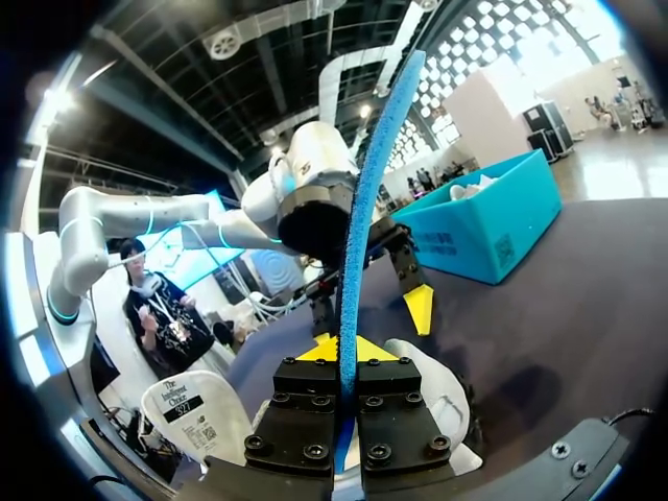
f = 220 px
**Question:** In terms of depth, which comes first from the camera: the spot at (485, 211) or the spot at (438, 93)?
**Answer:** the spot at (485, 211)

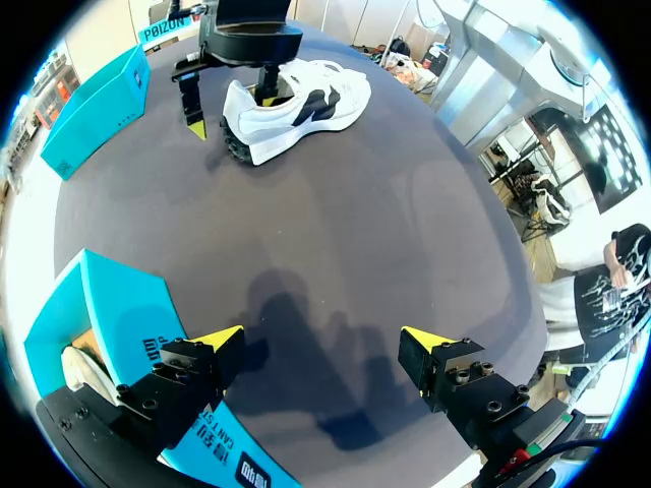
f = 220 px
**Question:** In terms of depth, which comes first from the camera: the spot at (335, 202) or the spot at (185, 324)?
**Answer:** the spot at (185, 324)

